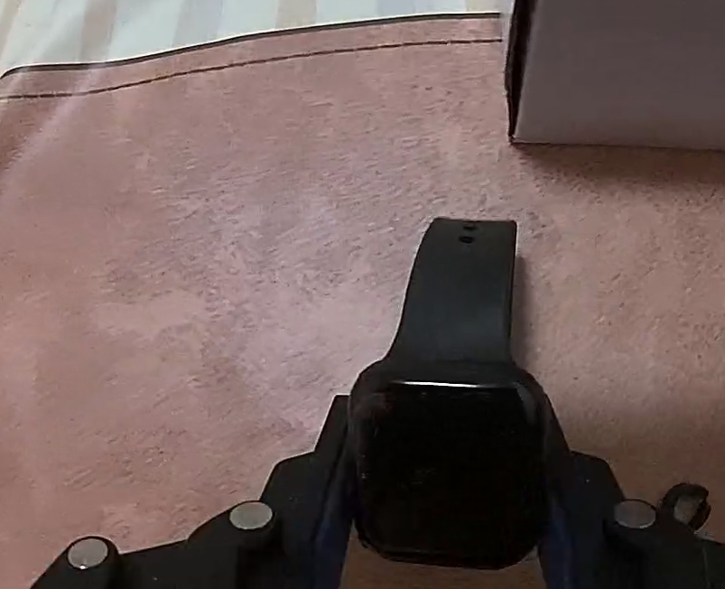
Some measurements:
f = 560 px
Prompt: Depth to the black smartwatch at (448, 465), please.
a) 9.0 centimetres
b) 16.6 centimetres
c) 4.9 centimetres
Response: a

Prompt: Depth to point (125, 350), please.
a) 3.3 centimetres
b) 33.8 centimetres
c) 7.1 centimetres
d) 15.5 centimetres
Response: d

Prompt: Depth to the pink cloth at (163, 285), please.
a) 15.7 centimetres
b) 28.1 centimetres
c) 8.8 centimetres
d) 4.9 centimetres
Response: a

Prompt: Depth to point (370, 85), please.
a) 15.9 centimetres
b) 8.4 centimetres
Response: a

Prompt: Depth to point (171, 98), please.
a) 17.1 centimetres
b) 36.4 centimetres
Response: a

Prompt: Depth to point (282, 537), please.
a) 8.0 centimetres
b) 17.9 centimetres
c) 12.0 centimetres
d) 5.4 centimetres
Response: a

